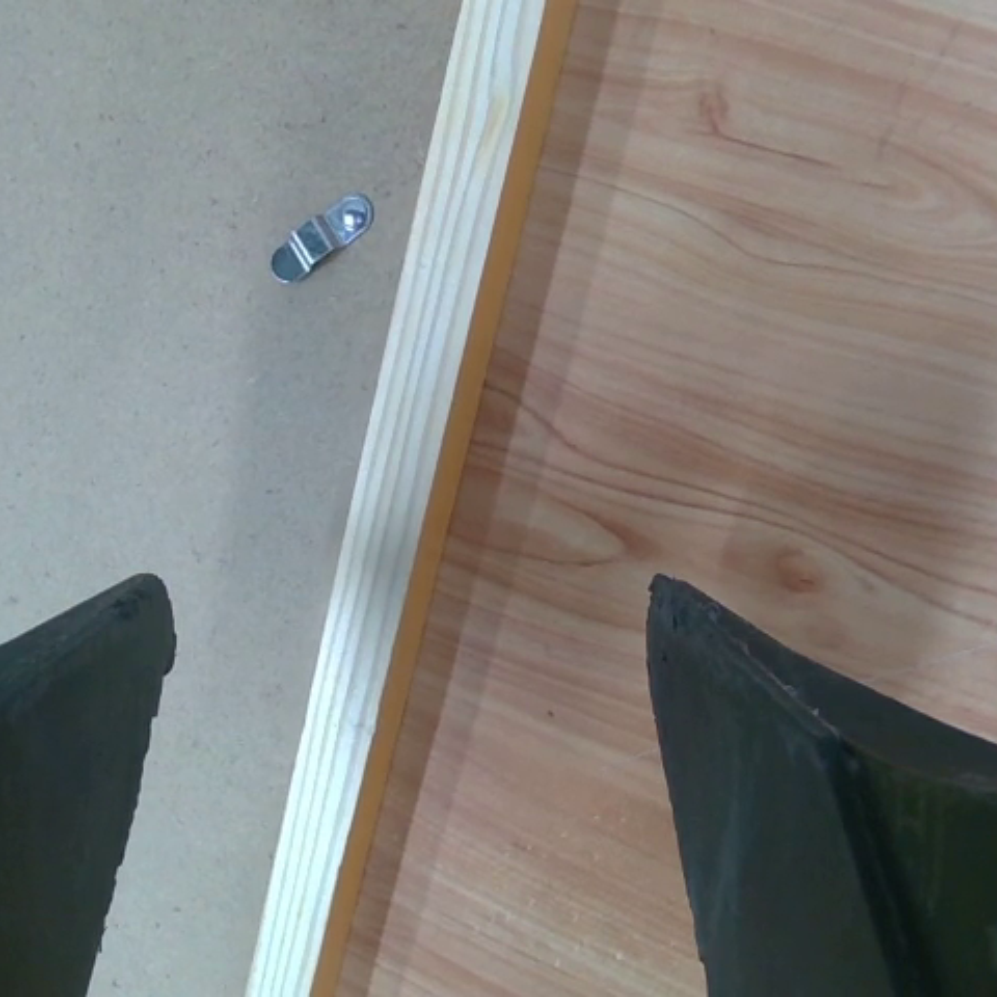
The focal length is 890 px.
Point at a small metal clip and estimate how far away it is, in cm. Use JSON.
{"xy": [329, 229], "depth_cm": 17.2}
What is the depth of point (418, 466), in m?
0.165
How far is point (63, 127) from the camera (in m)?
0.188
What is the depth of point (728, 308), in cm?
16.0
